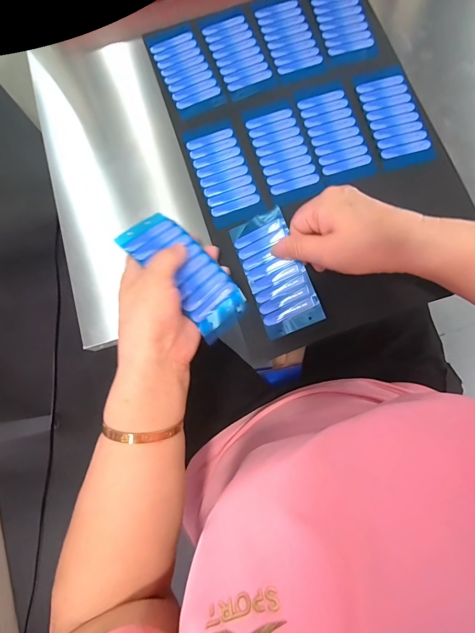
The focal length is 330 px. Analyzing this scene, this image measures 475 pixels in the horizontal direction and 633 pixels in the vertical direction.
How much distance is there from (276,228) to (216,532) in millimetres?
254

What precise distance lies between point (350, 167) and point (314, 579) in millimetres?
346

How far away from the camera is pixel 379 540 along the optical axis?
0.539 ft

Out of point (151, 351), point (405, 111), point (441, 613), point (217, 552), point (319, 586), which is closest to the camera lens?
point (441, 613)

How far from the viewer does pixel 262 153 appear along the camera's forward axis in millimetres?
351

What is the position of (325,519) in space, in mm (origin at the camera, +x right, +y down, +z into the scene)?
(49, 113, 183)

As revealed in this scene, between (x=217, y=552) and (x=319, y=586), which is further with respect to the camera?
(x=217, y=552)

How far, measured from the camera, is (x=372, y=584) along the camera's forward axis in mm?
150

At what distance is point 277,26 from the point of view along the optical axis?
38.3cm

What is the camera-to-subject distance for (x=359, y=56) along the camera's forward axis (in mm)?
371

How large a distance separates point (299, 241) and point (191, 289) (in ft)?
0.338

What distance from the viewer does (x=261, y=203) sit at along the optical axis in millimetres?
340

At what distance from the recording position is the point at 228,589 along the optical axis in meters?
0.161

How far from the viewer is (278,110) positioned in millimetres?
359

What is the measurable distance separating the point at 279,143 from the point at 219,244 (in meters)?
0.129

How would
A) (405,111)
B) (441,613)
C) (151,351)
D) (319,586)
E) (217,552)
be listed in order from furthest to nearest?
(405,111) > (151,351) > (217,552) > (319,586) > (441,613)

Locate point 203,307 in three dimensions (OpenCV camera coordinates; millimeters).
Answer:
(-30, -8, 291)

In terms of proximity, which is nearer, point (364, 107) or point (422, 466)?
point (422, 466)

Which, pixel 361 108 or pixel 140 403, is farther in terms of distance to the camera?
pixel 361 108

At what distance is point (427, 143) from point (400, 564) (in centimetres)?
37.2

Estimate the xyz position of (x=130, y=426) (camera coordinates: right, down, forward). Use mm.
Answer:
(-77, 80, 240)

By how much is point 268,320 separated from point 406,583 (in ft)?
0.673

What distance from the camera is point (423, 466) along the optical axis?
188 millimetres
